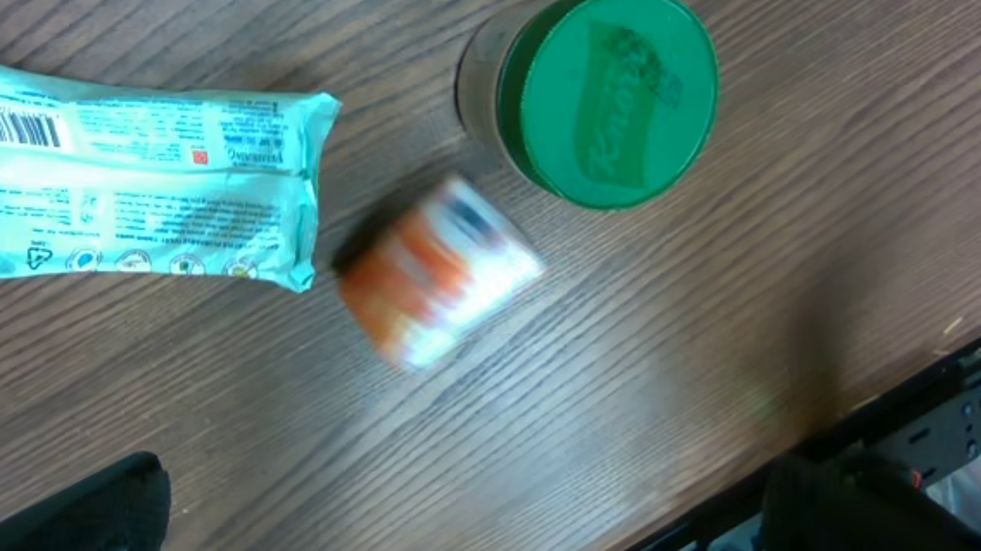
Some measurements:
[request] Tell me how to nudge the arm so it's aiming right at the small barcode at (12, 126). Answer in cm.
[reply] 15.3 to the left, 3.7 up
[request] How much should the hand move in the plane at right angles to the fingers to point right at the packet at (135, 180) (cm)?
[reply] 11.9 to the left, 1.7 up
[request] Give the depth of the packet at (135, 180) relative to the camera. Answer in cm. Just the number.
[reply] 20.6
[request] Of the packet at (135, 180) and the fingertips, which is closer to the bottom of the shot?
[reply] the fingertips
